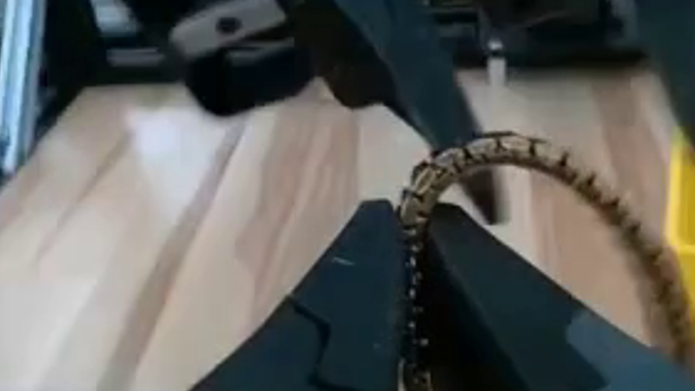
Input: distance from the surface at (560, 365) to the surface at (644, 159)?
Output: 40.6 centimeters
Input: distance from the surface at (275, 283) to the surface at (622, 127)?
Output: 22.4 centimeters
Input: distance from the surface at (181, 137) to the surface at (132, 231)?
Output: 9.7 centimeters
